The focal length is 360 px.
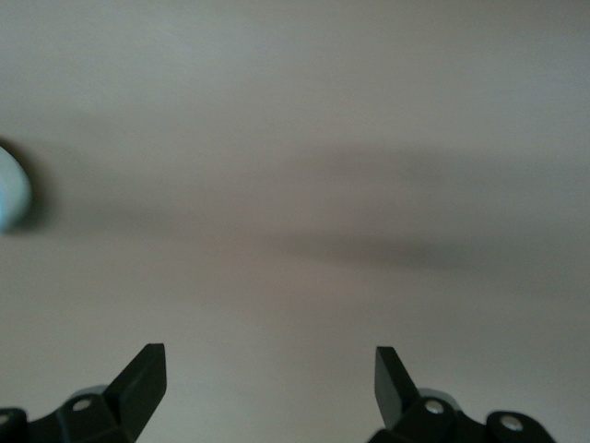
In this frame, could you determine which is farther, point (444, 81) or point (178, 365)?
point (178, 365)

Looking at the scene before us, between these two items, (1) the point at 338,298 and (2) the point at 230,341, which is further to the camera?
(2) the point at 230,341

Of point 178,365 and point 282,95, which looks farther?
point 178,365

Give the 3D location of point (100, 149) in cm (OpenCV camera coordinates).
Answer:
(-21.9, -8.1, 39.3)

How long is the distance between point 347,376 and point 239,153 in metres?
0.33

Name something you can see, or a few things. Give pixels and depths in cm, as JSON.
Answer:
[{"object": "bowl", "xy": [9, 188], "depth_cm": 38.2}]

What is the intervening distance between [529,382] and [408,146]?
36.5 cm

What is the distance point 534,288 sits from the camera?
42.5cm

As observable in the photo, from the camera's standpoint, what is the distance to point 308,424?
1.693 feet

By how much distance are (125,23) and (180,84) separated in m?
0.07

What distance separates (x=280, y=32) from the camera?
1.133 ft

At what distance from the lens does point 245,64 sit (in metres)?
0.36

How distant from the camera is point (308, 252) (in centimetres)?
42.3

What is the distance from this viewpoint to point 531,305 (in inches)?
17.05

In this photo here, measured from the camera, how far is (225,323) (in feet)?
1.52

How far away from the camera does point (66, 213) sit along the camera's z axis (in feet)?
1.38

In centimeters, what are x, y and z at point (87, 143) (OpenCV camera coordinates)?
(-23.3, -8.8, 39.1)

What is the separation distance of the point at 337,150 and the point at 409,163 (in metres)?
0.08
